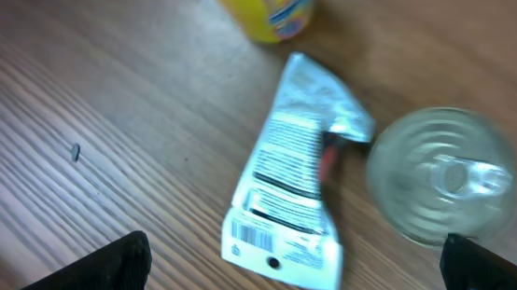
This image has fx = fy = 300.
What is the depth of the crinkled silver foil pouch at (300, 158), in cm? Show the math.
Real span: about 13.1 cm
Endpoints: (276, 279), (320, 67)
Span in the image = sqrt((320 - 276)^2 + (279 - 67)^2) = 217 px
Distance = focal length * real span / span in the image = 300 * 13.1 / 217 = 18.1 cm
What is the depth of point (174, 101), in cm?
21.4
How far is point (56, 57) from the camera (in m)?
0.226
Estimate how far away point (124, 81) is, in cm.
21.9
